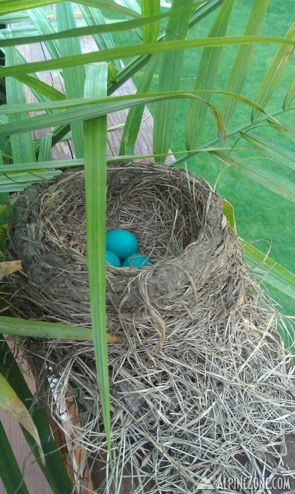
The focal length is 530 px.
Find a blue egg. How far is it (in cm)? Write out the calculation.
Location: (121, 243)
Endpoints: (105, 235), (136, 250)
Size in pixels = √((136 - 105)² + (250 - 235)²) = 34 px
Actual size ≈ 2.5 cm
Depth = focal length · actual size / size in pixels = 530 · 2.5 / 34 = 39.0 cm
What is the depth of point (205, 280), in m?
0.31
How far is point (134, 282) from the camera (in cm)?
29.2
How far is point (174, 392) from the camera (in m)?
0.30
